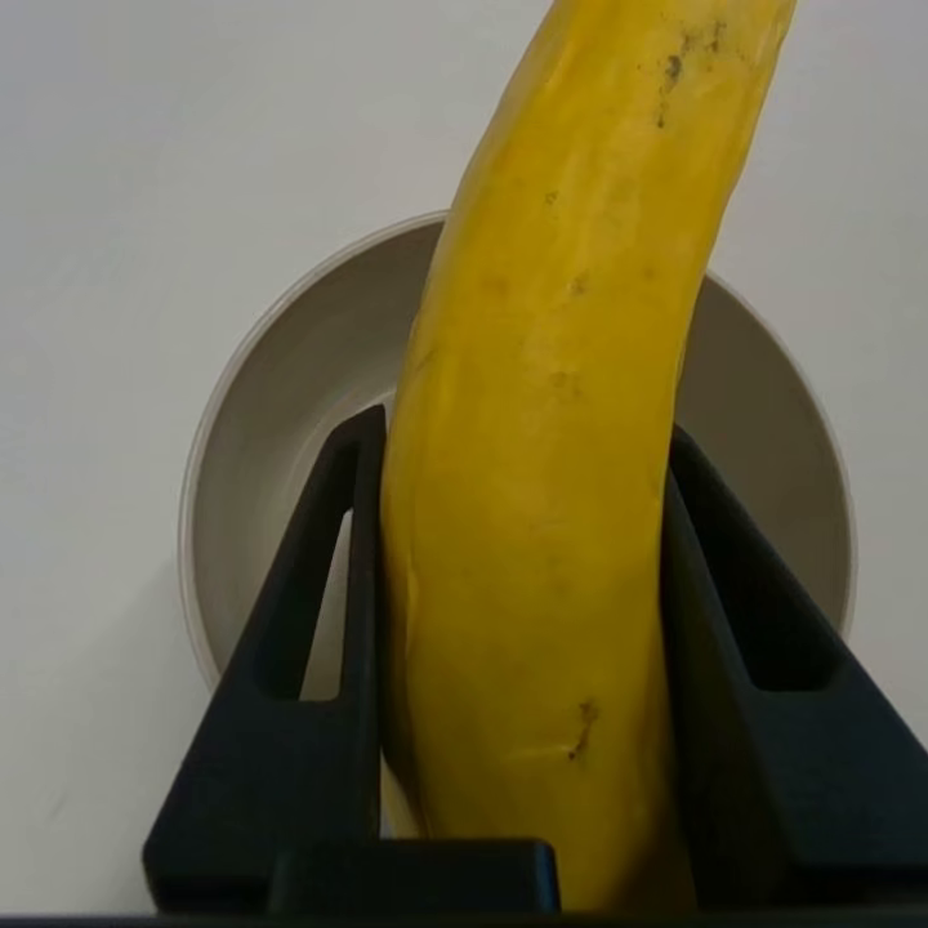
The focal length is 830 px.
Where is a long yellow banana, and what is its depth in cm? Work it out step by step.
Position in the image: (532, 420)
Endpoints: (394, 417), (666, 452)
Apparent size = sqrt((666 - 394)**2 + (452 - 417)**2) = 274 px
Physical size ~ 2.9 cm
Depth = focal length * physical size / apparent size = 830 * 2.9 / 274 = 8.8 cm
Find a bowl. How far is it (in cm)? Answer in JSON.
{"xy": [320, 352], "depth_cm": 17.3}
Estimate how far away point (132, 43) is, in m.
0.204
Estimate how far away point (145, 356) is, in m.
0.196
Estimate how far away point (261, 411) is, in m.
0.162
